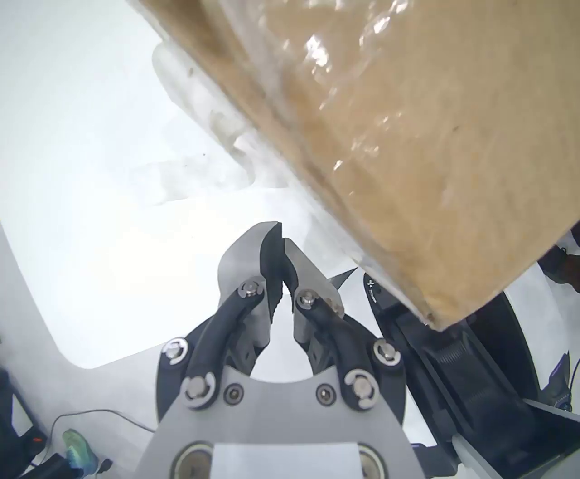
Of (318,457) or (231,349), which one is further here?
(231,349)

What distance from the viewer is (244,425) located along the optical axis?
0.052m

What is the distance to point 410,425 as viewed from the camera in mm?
529

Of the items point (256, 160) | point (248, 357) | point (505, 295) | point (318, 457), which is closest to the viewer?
point (318, 457)

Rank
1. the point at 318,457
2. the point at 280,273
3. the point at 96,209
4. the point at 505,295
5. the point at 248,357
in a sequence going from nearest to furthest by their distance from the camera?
the point at 318,457
the point at 248,357
the point at 280,273
the point at 96,209
the point at 505,295

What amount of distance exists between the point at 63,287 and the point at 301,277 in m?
0.363

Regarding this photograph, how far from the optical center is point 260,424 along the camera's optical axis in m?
0.053

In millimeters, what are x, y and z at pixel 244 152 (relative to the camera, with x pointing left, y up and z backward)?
(41, 96, -231)

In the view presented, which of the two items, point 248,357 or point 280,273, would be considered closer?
point 248,357

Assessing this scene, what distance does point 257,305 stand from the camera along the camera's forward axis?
88 millimetres

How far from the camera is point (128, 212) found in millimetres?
259

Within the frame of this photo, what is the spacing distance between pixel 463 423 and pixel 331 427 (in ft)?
2.428

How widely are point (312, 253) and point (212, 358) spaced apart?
7.37 inches

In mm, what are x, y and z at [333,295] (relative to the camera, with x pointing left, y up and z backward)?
(-24, -25, -100)

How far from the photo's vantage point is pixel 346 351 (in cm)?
6.8

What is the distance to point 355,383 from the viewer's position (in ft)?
0.191

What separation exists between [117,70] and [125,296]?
10.97 inches

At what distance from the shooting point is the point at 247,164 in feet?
0.776

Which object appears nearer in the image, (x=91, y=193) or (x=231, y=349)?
(x=231, y=349)

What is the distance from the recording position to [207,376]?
6.0 centimetres

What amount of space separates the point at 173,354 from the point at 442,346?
72.8 cm

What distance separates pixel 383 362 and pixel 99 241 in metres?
0.336

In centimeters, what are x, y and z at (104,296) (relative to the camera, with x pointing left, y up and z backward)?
(23.6, -7.3, -27.7)
